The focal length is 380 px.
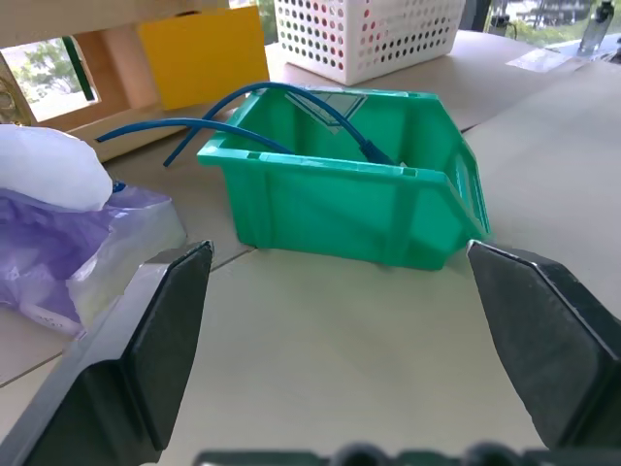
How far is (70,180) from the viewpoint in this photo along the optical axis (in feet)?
0.678

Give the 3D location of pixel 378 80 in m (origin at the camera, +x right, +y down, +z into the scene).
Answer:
(0.090, -0.202, 0.500)

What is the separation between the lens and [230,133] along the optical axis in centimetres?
24.7

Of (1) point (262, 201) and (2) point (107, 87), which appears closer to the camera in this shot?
(1) point (262, 201)

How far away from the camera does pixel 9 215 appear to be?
0.218 meters

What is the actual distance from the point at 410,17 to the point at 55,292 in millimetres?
500

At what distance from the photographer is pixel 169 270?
0.255 ft

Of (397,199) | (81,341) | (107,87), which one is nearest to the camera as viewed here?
(81,341)

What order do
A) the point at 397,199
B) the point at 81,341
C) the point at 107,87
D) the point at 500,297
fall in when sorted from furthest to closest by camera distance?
the point at 107,87
the point at 397,199
the point at 500,297
the point at 81,341

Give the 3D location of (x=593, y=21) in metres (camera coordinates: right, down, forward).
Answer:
(0.473, -0.354, 0.630)

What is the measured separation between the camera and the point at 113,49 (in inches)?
14.45

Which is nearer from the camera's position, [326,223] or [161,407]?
[161,407]

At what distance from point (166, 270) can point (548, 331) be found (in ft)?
0.247

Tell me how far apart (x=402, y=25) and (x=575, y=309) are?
20.09 inches

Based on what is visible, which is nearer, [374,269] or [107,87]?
[374,269]

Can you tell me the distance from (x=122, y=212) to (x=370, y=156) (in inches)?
6.80

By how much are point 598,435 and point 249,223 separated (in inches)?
8.64

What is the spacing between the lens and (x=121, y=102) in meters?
0.410

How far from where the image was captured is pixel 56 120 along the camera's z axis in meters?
0.400

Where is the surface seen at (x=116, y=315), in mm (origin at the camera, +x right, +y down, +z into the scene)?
(-34, 14, 66)

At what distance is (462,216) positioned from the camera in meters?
0.219

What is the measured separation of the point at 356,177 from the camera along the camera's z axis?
0.704 ft

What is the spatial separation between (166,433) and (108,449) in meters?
0.013
